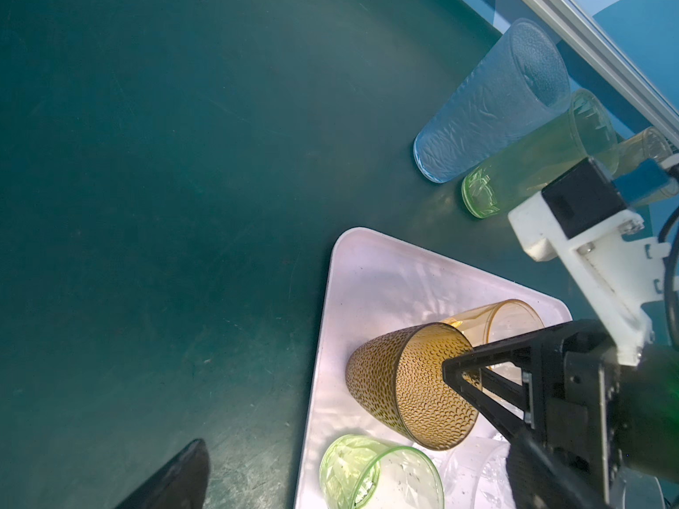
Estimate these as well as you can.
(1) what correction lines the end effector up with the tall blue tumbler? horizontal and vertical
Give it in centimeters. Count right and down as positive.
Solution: (13.2, -10.6)
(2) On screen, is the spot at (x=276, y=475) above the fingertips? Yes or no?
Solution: no
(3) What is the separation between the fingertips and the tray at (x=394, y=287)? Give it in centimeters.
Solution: 22.0
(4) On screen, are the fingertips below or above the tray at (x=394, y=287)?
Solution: below
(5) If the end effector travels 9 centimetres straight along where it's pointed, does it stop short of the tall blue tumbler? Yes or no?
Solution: yes
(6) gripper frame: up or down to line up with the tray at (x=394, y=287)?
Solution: down
